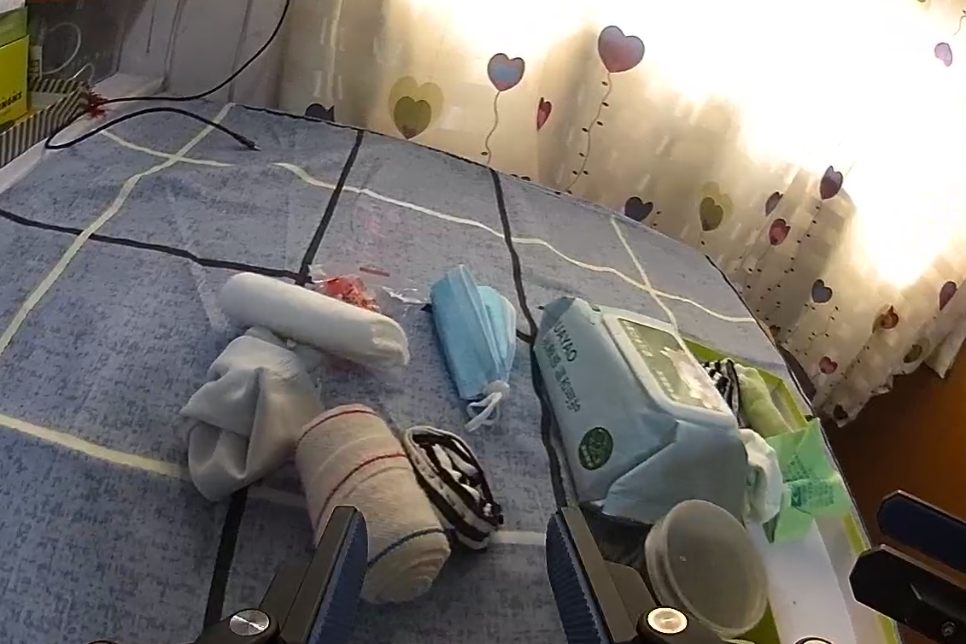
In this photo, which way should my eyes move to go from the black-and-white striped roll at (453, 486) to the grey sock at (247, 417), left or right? left
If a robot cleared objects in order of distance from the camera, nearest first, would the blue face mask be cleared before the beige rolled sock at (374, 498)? no
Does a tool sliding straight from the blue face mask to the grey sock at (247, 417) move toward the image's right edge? no
